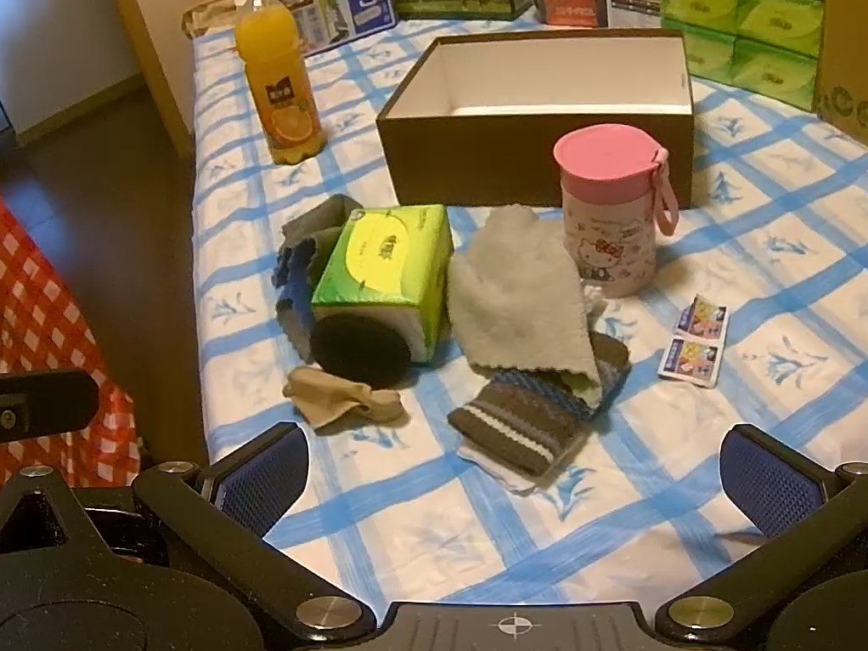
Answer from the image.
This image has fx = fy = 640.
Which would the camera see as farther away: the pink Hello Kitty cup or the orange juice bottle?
The orange juice bottle.

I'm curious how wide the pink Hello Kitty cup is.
10.1 cm.

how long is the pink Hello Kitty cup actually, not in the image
15.8 cm.

